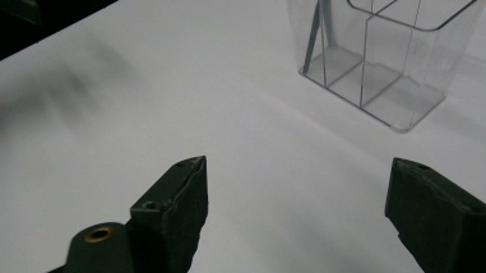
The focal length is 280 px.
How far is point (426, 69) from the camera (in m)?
0.164
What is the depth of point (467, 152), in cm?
19.1
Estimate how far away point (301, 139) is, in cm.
22.8
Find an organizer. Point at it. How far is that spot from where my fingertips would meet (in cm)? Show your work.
Where the fingertips would meet: pixel (291, 174), depth ≈ 11.2 cm
Organizer: pixel (380, 47), depth ≈ 17.5 cm
Ahead = object depth − fingertip depth = 17.5 − 11.2 = 6.3 cm
Right of the fingertips ≈ 6.2 cm
Down from the fingertips ≈ -7.6 cm
Distance = √(ahead² + right² + down²) = √(6.3² + 6.2² + (-7.6)²) = 11.7 cm
